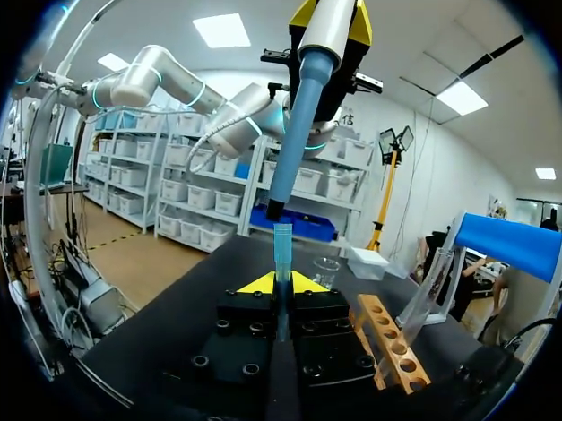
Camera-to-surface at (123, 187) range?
~2.04 m

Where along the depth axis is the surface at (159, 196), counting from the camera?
~2.01 m

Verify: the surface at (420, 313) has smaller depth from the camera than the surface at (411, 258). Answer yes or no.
yes

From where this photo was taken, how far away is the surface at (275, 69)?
~2.14 m

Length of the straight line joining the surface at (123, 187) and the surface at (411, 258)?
~4.43 m

